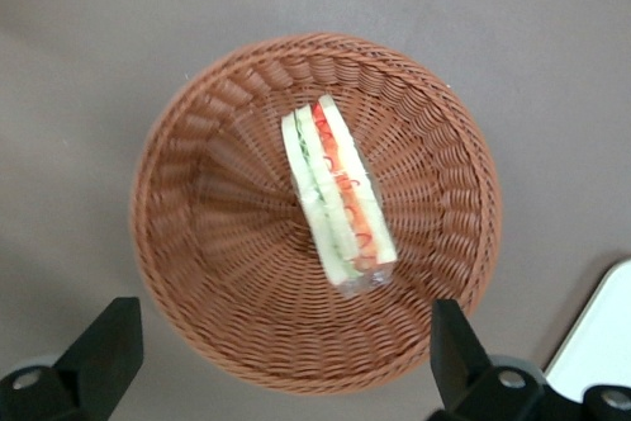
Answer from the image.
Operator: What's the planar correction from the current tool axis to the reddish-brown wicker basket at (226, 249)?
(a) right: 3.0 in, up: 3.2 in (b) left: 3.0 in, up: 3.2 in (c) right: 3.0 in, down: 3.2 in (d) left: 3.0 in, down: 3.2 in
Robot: d
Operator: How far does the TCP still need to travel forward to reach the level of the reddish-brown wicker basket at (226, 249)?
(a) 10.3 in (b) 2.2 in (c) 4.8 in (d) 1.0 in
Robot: a
